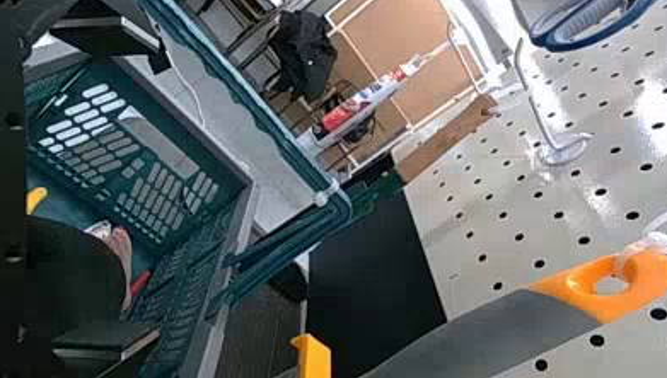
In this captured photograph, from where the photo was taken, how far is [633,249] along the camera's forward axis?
114 mm

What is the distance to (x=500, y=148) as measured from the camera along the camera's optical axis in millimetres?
349

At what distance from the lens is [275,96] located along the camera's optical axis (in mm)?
3241

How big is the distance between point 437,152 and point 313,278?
17.82 inches

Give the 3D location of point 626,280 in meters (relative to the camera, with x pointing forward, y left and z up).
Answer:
(0.112, -0.090, -0.028)

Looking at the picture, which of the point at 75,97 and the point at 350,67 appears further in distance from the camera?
the point at 350,67

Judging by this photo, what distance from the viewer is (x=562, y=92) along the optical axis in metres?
0.350

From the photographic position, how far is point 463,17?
3367 millimetres

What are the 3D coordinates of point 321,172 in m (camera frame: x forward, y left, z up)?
(0.224, 0.007, 0.010)

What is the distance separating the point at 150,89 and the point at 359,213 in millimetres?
224

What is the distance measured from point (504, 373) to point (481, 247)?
0.097 m

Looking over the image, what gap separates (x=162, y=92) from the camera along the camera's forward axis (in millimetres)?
347

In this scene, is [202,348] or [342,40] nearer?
[202,348]

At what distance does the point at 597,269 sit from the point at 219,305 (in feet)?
0.714

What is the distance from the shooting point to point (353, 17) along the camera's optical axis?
3092mm

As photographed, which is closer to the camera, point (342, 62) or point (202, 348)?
point (202, 348)

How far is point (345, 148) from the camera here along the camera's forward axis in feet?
12.599

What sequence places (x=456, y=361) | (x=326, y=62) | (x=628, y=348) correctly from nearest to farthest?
(x=456, y=361), (x=628, y=348), (x=326, y=62)

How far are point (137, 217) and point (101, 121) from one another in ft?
0.345

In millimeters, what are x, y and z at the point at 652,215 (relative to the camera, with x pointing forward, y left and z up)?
(208, -182, -15)

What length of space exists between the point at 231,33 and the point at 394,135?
180.9 cm

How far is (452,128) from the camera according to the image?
0.283 metres

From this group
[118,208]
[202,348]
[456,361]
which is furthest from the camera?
[118,208]
